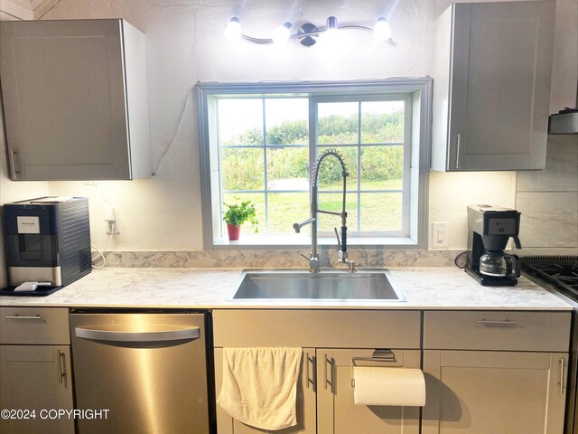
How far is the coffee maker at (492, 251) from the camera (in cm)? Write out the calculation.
Endpoints: (491, 205), (491, 285)
True size ≈ 37.7 cm
Size in the image = 285 - 205 = 80 px
Focal length ≈ 430 px
Depth = focal length * true size / size in the image = 430 * 37.7 / 80 = 202.6 cm
